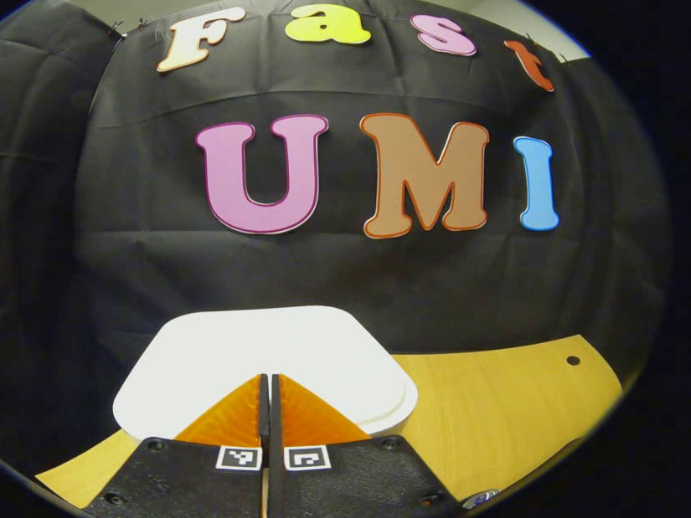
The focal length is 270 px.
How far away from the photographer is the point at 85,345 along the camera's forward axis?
489mm

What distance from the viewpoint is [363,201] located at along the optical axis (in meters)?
0.567

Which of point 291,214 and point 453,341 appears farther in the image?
point 453,341

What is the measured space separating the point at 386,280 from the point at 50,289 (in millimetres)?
908

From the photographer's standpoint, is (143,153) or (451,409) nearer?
(451,409)

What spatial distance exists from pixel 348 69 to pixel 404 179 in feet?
1.099

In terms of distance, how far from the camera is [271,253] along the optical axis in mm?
591

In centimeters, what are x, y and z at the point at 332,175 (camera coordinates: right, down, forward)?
(-2.0, -20.5, 55.0)

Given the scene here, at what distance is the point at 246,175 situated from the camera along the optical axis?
54.1 centimetres

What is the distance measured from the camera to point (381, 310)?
650mm

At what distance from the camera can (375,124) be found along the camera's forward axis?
0.482 metres

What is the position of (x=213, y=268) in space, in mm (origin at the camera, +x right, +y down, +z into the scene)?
(-319, 28, 584)

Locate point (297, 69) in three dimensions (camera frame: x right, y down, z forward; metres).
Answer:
(-0.074, -0.514, 0.477)

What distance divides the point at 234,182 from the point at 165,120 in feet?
0.972

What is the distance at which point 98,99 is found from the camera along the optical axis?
0.402 meters

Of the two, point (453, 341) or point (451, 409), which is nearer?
point (451, 409)

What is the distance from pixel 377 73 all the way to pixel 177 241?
69.5 cm

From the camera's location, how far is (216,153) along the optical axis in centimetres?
51.7

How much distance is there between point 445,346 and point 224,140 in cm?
85.1

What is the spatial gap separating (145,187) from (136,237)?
15.5 cm

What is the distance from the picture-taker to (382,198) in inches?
22.07
